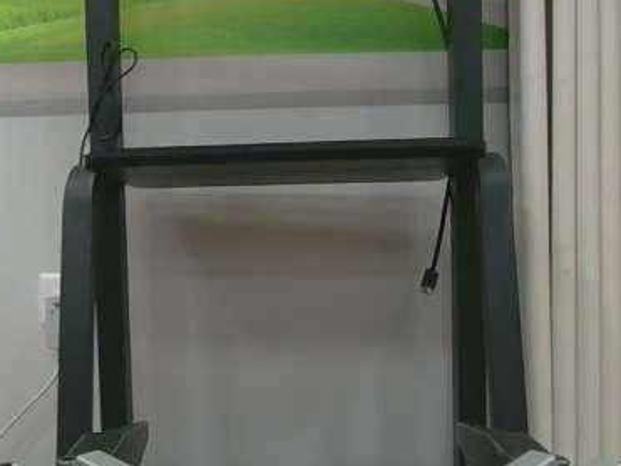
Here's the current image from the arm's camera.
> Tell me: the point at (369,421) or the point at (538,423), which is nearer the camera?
point at (538,423)
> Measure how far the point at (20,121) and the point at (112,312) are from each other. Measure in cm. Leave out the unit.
36.9
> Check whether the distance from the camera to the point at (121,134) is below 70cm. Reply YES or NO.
NO
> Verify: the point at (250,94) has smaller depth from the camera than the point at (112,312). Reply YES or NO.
NO
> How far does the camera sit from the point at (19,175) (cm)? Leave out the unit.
104.8
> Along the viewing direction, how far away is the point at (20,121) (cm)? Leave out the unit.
105.0
